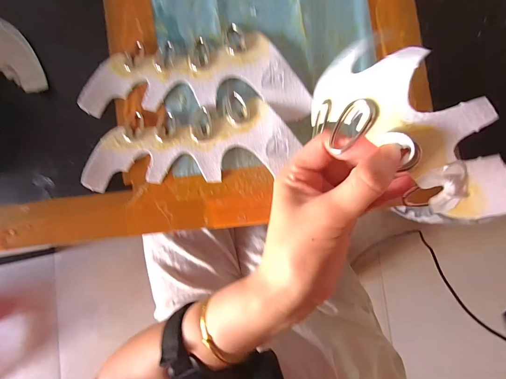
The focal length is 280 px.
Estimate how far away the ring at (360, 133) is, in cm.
16.7
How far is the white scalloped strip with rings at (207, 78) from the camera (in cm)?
26.8
